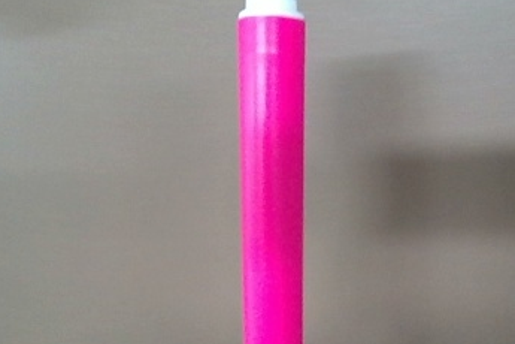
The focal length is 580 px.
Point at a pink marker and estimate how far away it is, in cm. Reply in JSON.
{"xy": [269, 21], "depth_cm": 11.5}
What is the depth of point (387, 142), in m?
0.196
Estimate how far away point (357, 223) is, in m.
0.208
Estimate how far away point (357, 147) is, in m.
0.200
